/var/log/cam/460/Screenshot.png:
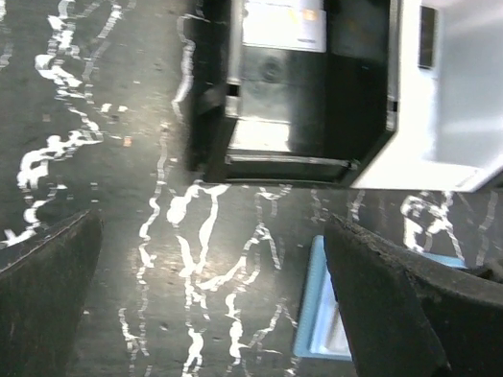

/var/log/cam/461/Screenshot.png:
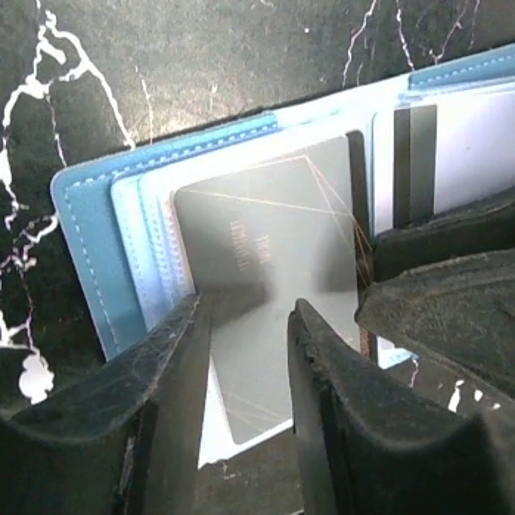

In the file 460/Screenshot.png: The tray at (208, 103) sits 12.1 centimetres from the gripper's fingertips.
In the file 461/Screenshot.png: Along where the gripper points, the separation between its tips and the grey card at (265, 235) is 1.8 centimetres.
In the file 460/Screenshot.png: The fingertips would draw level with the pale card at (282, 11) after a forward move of 21.2 centimetres.
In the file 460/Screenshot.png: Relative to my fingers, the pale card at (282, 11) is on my right.
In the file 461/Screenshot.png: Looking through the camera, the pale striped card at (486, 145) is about 17.3 centimetres away.
